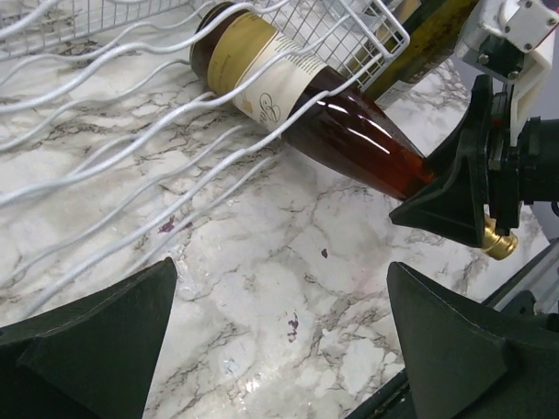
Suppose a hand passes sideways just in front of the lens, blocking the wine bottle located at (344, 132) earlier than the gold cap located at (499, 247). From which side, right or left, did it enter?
left
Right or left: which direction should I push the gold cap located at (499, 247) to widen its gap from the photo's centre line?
right
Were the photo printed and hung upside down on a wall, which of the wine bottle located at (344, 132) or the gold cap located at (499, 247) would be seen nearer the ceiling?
the gold cap
